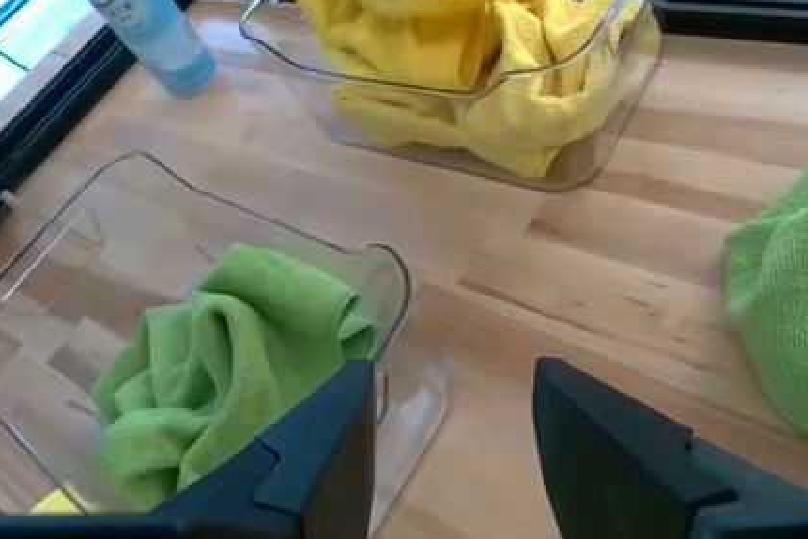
Along the camera's viewing axis, the green towel at (229,384) is 0.310 meters out.
To reach the green towel at (229,384), the hand has to go left.
